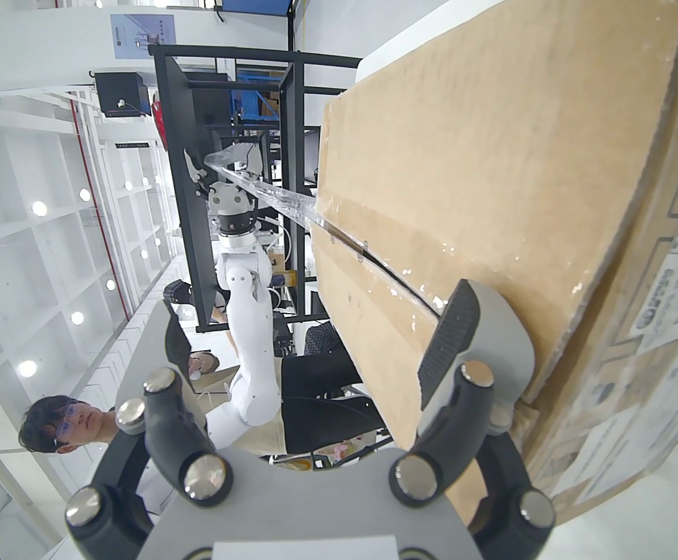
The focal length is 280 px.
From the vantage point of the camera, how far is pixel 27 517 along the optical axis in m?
2.513

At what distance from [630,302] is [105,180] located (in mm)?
5570

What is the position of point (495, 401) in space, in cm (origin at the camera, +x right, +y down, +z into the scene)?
(4.2, 3.4, 7.9)

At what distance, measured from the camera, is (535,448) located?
10.0cm

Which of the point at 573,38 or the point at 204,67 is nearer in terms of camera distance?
the point at 573,38

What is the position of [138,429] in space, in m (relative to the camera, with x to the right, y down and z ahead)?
(-0.052, 0.039, 0.070)

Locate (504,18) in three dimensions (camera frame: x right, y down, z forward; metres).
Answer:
(0.057, -0.089, 0.090)

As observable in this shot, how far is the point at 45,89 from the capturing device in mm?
2605

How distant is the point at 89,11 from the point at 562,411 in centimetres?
452.0

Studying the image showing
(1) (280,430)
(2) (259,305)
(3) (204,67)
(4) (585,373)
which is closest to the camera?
(4) (585,373)

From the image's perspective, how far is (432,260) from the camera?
133 mm

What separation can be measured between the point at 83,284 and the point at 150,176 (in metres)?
2.017

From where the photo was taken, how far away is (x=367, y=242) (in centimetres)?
20.8

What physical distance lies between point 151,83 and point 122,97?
0.352m

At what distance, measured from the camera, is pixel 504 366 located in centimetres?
8.0

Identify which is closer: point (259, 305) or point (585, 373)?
point (585, 373)

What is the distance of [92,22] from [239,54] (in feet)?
11.913

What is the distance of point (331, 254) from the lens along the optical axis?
0.294 m

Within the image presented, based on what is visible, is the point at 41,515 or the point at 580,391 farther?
the point at 41,515

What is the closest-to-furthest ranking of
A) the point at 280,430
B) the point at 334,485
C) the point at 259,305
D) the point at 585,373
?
the point at 334,485 → the point at 585,373 → the point at 259,305 → the point at 280,430

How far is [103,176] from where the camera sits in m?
3.980

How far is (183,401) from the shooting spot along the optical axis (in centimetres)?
7.3

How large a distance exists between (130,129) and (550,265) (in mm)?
5365
